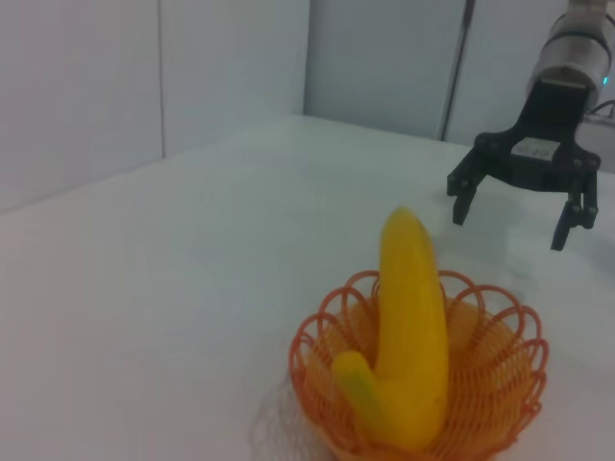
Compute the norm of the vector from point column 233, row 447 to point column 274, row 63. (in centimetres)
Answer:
71 cm or so.
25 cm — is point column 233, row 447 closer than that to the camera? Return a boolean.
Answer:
False
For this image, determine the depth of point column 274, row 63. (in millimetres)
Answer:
919 mm or so.
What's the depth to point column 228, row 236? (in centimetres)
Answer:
Depth: 56 cm.
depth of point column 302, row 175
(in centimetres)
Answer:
It's 74 cm away.
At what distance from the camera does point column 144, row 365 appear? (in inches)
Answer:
Close to 15 in.
